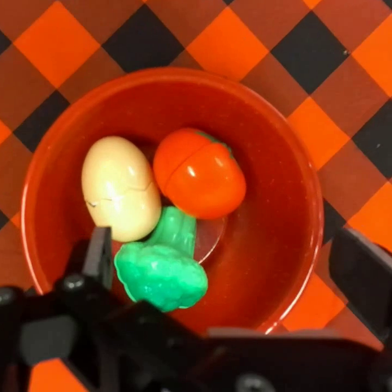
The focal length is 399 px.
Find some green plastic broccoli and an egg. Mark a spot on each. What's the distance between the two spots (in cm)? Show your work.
Green plastic broccoli: at (161, 274), depth ≈ 21.4 cm
Egg: at (121, 188), depth ≈ 22.7 cm
Gap across the image ≈ 5.2 cm
Depth gap = 22.7 − 21.4 = 1.3 cm
Total distance = √(gap across the image² + depth gap²) = √(5.2² + 1.3²) = 5.4 cm
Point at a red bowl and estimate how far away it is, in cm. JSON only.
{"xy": [265, 217], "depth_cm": 24.6}
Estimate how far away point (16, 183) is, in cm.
27.0
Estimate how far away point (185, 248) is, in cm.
23.6
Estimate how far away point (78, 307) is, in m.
0.106
